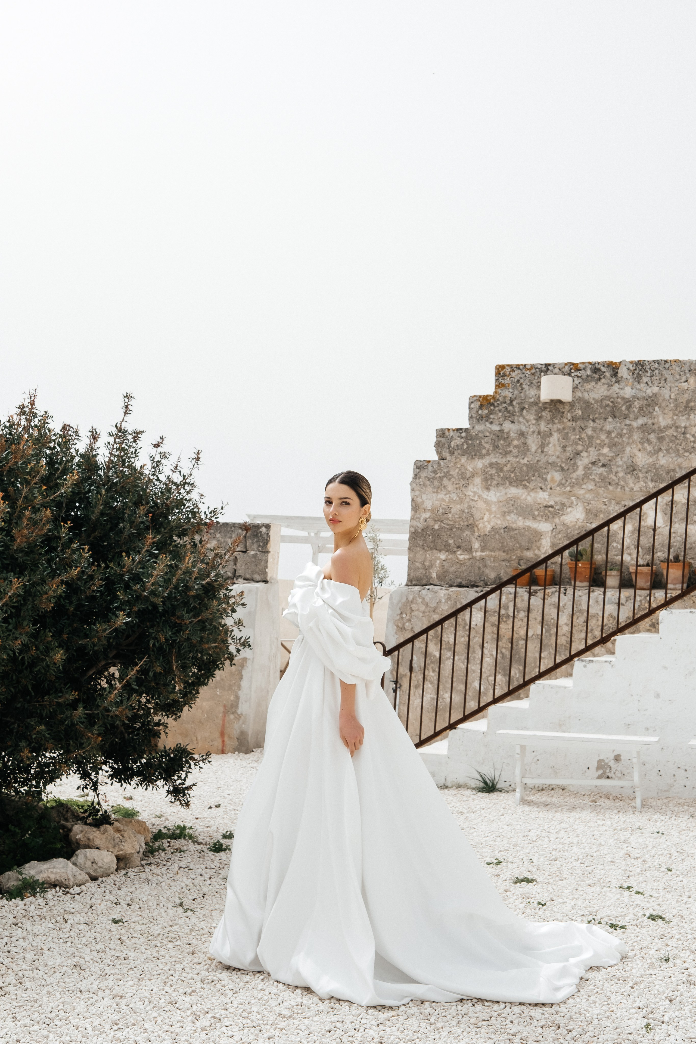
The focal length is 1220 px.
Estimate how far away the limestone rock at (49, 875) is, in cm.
551.6
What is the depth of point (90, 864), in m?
5.607
